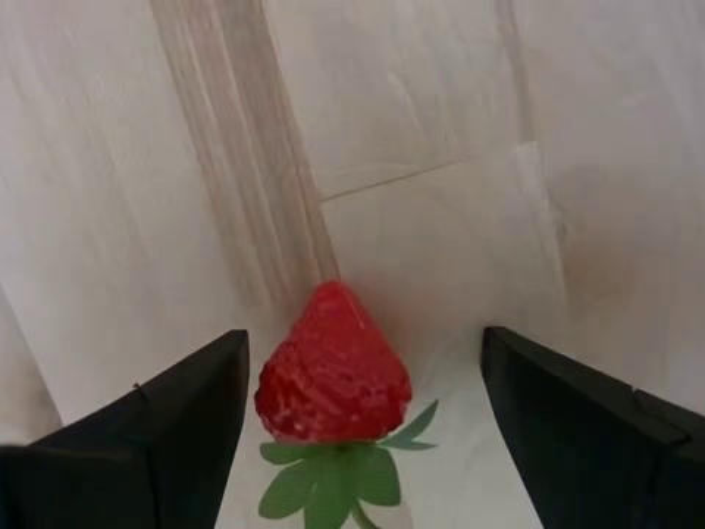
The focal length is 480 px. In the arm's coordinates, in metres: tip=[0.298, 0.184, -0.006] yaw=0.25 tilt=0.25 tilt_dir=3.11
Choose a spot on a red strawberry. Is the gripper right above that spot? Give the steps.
Red strawberry: at (335, 388)
Where the gripper would land: (365, 347)
Offset right in the picture ≈ -0.003 m
Offset up in the picture ≈ 0.002 m
Picture right, in the arm's axes = (cos(yaw), sin(yaw)) = (cos(0.25), sin(0.25)) = (0.969, 0.247)
Picture up, in the arm's axes = (-sin(yaw), cos(yaw)) = (-0.247, 0.969)
Move = offset right · picture right + offset up · picture up = -0.003 · (0.969, 0.247) + 0.002 · (-0.247, 0.969) = (-0.003, 0.001) m
Goal = tip + move = (0.298, 0.184) + (-0.003, 0.001) = (0.295, 0.185) m
Length of the move = √((-0.003)² + 0.001²) = 0.003 m
Lined up (within 0.02 m)? 0.003 < 0.02, so yes
